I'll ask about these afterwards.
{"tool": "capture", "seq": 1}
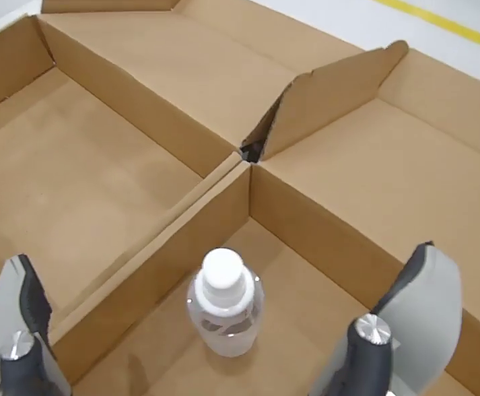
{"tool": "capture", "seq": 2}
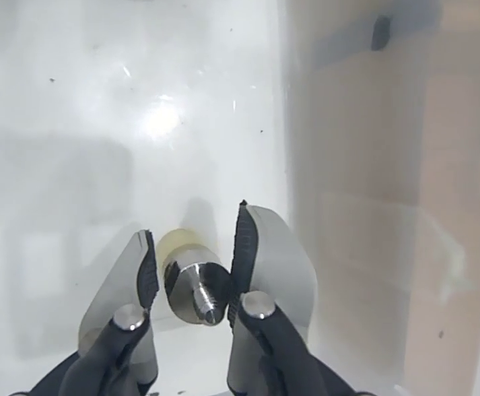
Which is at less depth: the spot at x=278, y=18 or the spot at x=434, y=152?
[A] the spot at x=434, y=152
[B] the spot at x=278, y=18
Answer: A
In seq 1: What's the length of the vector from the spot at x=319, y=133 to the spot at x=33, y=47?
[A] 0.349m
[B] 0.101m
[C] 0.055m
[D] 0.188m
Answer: A
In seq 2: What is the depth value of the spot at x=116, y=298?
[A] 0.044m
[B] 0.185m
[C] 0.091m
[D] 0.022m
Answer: C
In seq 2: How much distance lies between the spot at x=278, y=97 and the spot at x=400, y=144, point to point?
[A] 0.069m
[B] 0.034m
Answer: A
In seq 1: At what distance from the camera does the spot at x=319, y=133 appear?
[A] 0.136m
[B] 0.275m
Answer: B
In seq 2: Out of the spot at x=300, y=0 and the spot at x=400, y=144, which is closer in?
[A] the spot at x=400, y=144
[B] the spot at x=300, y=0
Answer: A
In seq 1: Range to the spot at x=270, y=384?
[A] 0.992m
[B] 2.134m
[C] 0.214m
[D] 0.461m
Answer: C
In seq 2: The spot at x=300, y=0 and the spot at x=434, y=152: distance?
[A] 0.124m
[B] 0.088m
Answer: B
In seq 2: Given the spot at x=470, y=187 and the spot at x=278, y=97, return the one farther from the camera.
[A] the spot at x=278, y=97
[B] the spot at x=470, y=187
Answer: A
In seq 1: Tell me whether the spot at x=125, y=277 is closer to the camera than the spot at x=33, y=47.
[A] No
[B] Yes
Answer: B
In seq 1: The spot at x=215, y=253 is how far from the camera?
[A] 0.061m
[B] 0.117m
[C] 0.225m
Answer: B
